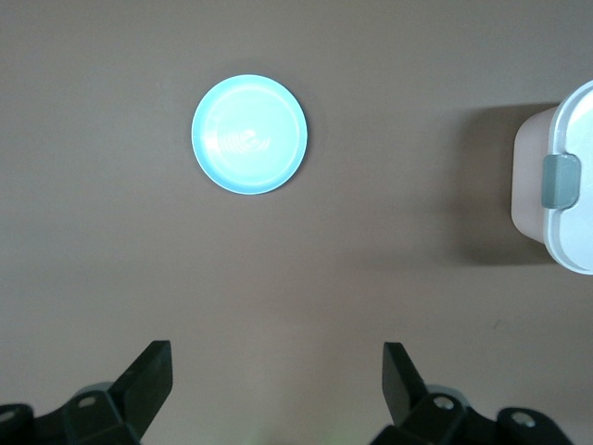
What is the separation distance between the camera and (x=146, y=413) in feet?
0.415

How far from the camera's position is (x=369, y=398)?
0.653 metres

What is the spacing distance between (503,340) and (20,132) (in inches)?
35.55

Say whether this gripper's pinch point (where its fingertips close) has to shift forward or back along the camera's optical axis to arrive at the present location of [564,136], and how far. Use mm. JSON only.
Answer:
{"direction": "forward", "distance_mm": 253}

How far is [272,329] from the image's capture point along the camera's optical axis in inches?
25.19

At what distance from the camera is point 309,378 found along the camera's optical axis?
2.140 feet

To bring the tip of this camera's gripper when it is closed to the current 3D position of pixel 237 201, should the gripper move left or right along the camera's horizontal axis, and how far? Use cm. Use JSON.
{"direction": "left", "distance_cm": 9.3}

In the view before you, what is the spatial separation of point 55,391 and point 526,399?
0.877 meters

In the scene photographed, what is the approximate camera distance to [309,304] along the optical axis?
2.063 ft

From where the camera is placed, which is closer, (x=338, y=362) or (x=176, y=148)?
(x=176, y=148)

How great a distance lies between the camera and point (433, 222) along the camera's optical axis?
1.949ft

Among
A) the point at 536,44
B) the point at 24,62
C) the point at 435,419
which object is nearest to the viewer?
the point at 435,419

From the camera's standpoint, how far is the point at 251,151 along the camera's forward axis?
1.914 feet

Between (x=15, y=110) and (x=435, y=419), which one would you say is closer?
(x=435, y=419)

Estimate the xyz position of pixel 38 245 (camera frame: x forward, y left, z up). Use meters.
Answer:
(0.635, 0.466, -0.033)

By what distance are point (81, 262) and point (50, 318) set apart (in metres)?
0.128

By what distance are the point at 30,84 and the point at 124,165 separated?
20.0 cm

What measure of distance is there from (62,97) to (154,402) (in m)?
0.632

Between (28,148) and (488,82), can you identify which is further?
(28,148)

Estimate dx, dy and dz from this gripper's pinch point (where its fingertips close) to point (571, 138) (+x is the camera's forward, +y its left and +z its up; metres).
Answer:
(0.252, -0.328, 0.165)

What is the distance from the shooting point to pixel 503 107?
55.8cm

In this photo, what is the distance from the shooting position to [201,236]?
0.618 meters

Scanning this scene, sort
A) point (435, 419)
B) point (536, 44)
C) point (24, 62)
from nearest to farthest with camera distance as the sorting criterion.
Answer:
point (435, 419)
point (536, 44)
point (24, 62)

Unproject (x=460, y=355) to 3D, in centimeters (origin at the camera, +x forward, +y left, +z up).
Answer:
(63.0, -28.5, -22.8)

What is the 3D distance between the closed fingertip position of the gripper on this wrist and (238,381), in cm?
55.4

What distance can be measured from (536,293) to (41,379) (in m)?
0.918

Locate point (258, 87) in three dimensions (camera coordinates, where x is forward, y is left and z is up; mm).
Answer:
(563, 64, 218)
